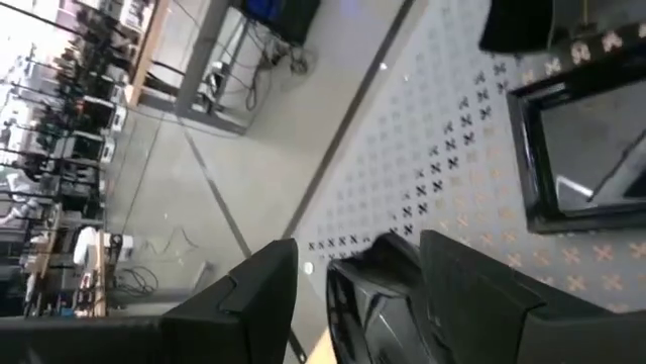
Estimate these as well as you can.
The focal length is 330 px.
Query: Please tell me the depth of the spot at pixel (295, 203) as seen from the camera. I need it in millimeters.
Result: I'd say 1938 millimeters.
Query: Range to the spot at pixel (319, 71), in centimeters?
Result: It's 200.6 centimeters away.
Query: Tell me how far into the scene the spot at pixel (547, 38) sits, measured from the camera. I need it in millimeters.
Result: Somewhere near 159 millimeters.
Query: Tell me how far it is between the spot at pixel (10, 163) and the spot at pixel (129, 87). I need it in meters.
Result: Just about 3.656 meters.
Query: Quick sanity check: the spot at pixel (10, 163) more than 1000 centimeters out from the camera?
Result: no
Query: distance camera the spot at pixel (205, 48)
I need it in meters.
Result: Estimated at 2.139 meters.
